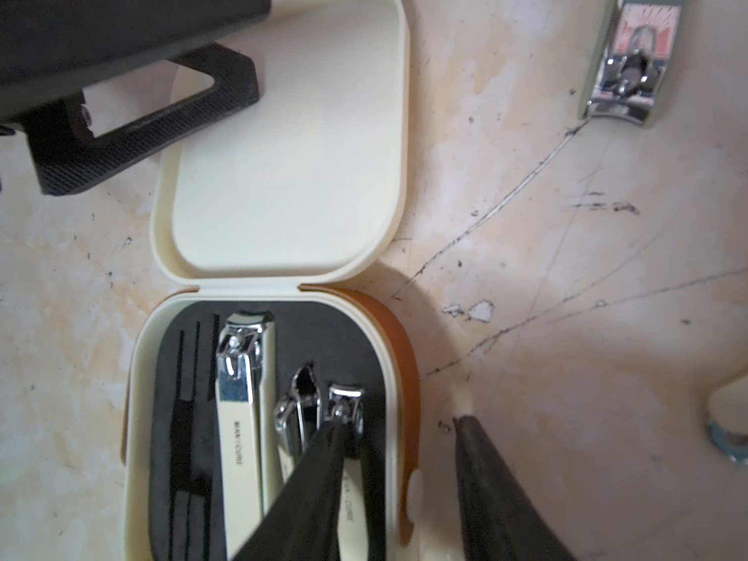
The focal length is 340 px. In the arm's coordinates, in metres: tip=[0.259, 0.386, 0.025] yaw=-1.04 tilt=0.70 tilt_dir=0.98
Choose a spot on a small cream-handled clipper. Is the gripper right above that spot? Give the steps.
Small cream-handled clipper: pixel (349, 403)
Where the gripper would land: (395, 448)
Gap right in the image: about -0.015 m
Gap up in the image: about 0.011 m
Image right, in the arm's axes = (cos(yaw), sin(yaw)) = (cos(-1.04), sin(-1.04)) = (0.506, -0.862)
Image up, in the arm's axes = (-sin(yaw), cos(yaw)) = (0.862, 0.506)
Move = gap right * image right + gap up * image up = -0.015 * (0.506, -0.862) + 0.011 * (0.862, 0.506) = (0.002, 0.018) m
Target = tip + move = (0.259, 0.386) + (0.002, 0.018) = (0.261, 0.404) m
Distance to move = sqrt(0.002^2 + 0.018^2) = 0.018 m
Lined up (within 0.02 m)? 0.018 < 0.02, so yes
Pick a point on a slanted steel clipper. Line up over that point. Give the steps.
Slanted steel clipper: pixel (295, 413)
Where the gripper would land: (395, 448)
Gap right in the image: about -0.032 m
Gap up in the image: about 0.007 m
Image right, in the arm's axes = (cos(yaw), sin(yaw)) = (cos(-1.04), sin(-1.04)) = (0.506, -0.862)
Image up, in the arm's axes = (-sin(yaw), cos(yaw)) = (0.862, 0.506)
Move = gap right * image right + gap up * image up = -0.032 * (0.506, -0.862) + 0.007 * (0.862, 0.506) = (-0.010, 0.031) m
Target = tip + move = (0.259, 0.386) + (-0.010, 0.031) = (0.249, 0.417) m
Distance to move = sqrt((-0.010)^2 + 0.031^2) = 0.033 m
Lined up before moving (within 0.02 m)? 0.033 >= 0.02, so no
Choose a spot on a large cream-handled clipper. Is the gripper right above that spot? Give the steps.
Large cream-handled clipper: pixel (241, 418)
Where the gripper would land: (395, 448)
Gap right in the image: about -0.051 m
Gap up in the image: about 0.004 m
Image right, in the arm's axes = (cos(yaw), sin(yaw)) = (cos(-1.04), sin(-1.04)) = (0.506, -0.862)
Image up, in the arm's axes = (-sin(yaw), cos(yaw)) = (0.862, 0.506)
Move = gap right * image right + gap up * image up = -0.051 * (0.506, -0.862) + 0.004 * (0.862, 0.506) = (-0.022, 0.046) m
Target = tip + move = (0.259, 0.386) + (-0.022, 0.046) = (0.237, 0.432) m
Distance to move = sqrt((-0.022)^2 + 0.046^2) = 0.051 m
Lined up (within 0.02 m)? 0.051 >= 0.02, so no
